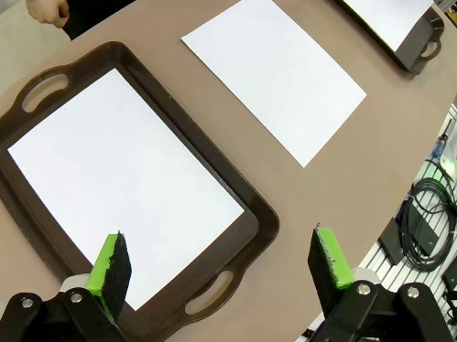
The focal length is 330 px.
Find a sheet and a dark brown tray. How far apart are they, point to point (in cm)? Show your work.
Sheet: pixel (263, 56), depth ≈ 56.5 cm
Dark brown tray: pixel (147, 325), depth ≈ 40.0 cm
Difference in the image plane ≈ 44.0 cm
Depth difference = 56.5 - 40.0 = 16.5 cm
Total distance = sqrt(difference in the image plane^2 + depth difference^2) = sqrt(44.0^2 + 16.5^2) = 47.0 cm
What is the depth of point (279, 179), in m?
0.50
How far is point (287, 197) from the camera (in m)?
0.50
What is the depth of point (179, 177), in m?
0.47
